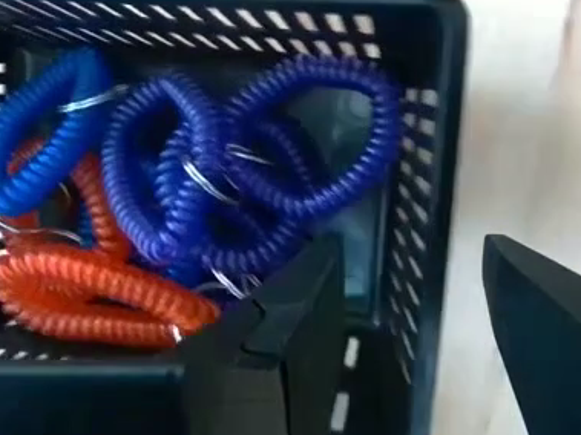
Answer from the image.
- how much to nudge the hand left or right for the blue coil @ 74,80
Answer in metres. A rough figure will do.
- left 0.10 metres
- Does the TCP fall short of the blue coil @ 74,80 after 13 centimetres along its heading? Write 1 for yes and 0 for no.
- 0
